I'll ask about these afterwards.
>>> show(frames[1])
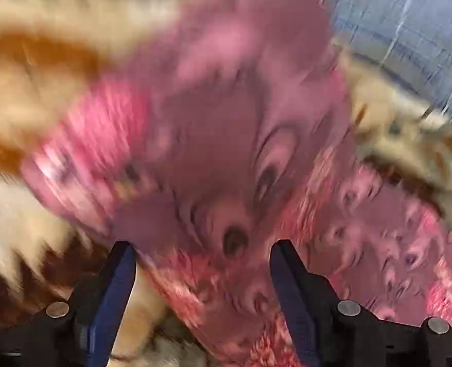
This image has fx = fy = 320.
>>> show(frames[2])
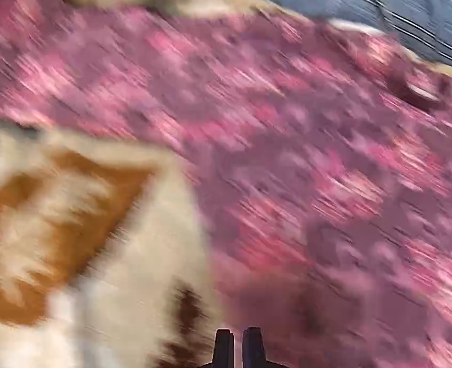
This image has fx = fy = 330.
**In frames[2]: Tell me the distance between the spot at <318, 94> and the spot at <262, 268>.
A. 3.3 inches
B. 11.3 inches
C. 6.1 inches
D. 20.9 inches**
C

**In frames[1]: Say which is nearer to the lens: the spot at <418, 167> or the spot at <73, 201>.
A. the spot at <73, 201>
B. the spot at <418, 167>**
A

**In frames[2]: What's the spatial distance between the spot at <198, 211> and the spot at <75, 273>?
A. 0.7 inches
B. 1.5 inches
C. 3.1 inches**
C

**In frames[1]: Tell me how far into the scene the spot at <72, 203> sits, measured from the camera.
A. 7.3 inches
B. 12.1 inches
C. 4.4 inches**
C

